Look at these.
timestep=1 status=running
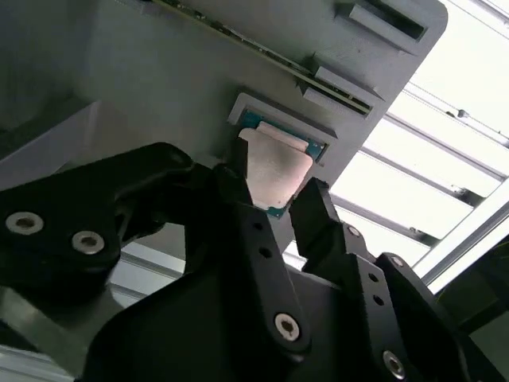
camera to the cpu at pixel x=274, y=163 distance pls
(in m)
0.171 m
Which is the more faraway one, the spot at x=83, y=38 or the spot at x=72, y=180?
the spot at x=83, y=38
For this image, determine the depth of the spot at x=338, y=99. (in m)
0.144 m
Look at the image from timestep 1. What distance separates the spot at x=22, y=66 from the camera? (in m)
0.164 m
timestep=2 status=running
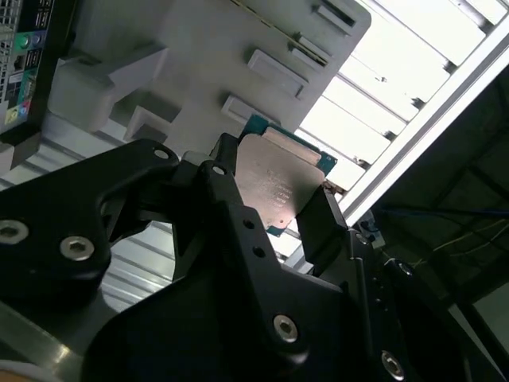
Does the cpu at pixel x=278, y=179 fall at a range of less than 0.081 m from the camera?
no
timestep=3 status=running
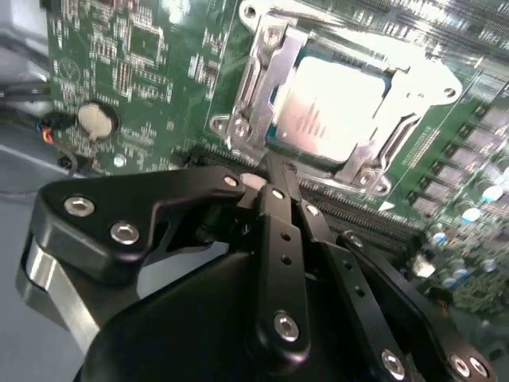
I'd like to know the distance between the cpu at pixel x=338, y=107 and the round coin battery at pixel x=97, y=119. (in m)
0.130 m
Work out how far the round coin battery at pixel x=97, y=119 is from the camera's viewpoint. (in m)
0.175 m
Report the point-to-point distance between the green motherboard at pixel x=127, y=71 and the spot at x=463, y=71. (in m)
0.159 m
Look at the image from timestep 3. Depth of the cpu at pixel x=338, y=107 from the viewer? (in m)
0.144 m
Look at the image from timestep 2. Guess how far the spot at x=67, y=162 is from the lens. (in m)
0.350 m
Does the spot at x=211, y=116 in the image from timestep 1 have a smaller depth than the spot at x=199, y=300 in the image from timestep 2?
no
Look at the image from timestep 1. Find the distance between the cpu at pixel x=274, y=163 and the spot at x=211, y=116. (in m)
0.043 m
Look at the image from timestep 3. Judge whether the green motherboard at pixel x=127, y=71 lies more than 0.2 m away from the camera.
no
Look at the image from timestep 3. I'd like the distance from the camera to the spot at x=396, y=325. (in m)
0.097 m
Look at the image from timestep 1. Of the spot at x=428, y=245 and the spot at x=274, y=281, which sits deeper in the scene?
the spot at x=428, y=245
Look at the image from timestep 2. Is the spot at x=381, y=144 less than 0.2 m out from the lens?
no
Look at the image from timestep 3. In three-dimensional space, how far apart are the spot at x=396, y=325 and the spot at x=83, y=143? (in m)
0.192 m
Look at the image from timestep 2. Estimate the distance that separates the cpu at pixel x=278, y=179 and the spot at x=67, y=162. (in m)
0.301 m
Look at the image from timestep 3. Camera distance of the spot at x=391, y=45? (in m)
0.132 m
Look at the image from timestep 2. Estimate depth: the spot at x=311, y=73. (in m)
0.289 m
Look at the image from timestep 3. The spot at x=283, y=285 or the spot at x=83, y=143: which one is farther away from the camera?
the spot at x=83, y=143
